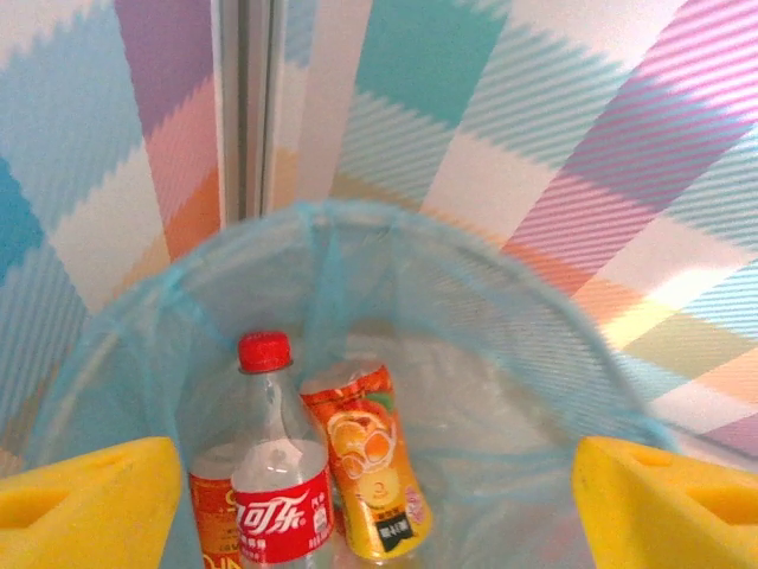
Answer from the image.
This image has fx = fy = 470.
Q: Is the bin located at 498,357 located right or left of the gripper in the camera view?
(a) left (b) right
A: (b)
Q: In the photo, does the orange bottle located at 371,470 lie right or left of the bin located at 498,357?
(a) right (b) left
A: (b)
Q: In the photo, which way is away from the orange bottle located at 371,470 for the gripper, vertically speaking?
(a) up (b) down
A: (a)
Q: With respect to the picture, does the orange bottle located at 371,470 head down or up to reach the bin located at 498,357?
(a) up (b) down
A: (a)
